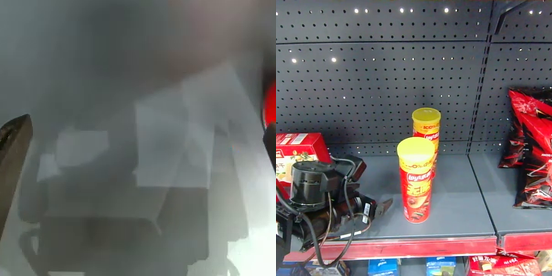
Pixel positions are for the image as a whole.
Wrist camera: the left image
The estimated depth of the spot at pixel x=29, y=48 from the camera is 0.190 metres.
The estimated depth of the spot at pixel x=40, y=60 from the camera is 0.188 metres.
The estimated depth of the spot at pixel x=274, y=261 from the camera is 0.159 metres.
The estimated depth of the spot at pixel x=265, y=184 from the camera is 0.173 metres.
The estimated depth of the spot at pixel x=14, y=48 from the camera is 0.190 metres.
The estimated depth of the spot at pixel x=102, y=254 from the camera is 0.155 metres.
